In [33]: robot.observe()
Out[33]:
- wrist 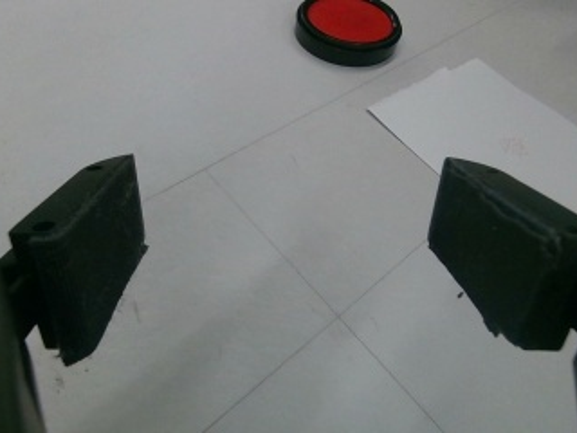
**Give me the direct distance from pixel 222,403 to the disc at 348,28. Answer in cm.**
about 22.7 centimetres

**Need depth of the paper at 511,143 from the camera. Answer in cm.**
about 22.7 centimetres

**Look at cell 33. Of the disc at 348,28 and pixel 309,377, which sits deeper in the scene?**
the disc at 348,28

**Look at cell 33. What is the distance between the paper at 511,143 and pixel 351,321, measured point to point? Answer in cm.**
about 14.8 centimetres

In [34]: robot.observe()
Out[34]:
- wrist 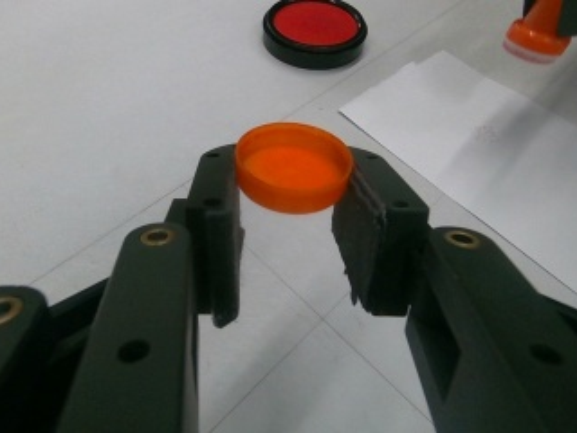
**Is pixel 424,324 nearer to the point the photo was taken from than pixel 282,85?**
yes

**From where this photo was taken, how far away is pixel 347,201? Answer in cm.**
about 10.4 centimetres

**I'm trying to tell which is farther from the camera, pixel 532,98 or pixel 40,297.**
pixel 532,98

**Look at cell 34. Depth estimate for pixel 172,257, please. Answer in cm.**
about 7.1 centimetres

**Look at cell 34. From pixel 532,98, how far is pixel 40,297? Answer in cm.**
about 28.5 centimetres

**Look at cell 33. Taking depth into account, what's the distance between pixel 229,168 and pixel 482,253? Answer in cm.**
about 12.8 centimetres

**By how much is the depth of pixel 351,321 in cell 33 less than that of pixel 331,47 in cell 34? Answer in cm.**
8.8 centimetres

